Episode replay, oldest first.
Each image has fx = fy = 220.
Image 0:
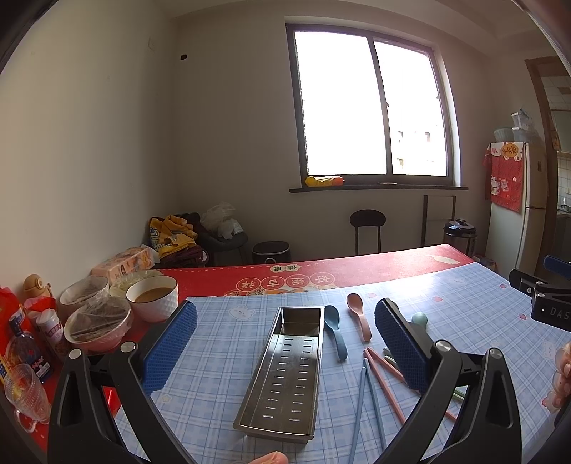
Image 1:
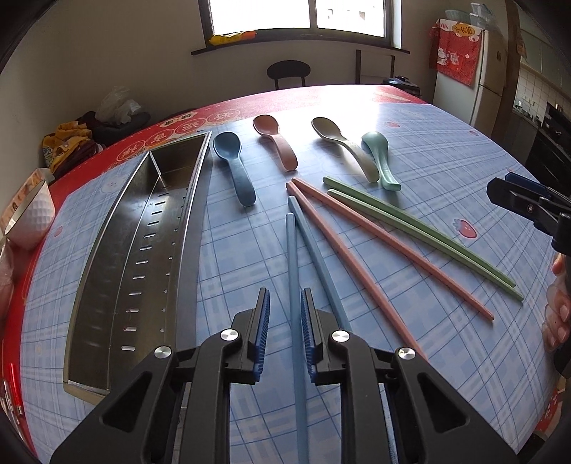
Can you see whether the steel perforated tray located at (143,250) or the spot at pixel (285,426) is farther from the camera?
The steel perforated tray located at (143,250).
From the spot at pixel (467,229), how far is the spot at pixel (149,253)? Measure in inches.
12.1 in.
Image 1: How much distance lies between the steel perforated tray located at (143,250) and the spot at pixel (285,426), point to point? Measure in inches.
7.3 in.
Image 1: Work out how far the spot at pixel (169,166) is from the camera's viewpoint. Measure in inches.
10.2 in.
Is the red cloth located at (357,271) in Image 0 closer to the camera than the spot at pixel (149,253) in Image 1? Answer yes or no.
No.
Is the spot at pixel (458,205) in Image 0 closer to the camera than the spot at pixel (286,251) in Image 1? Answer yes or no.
No.
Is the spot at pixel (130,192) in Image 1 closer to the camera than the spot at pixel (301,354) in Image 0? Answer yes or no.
Yes.
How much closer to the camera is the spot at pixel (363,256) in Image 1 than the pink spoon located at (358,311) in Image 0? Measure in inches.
11.5 in.
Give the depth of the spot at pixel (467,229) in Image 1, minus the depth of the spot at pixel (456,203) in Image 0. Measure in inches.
-50.2 in.
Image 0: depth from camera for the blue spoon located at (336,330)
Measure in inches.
15.2 in.
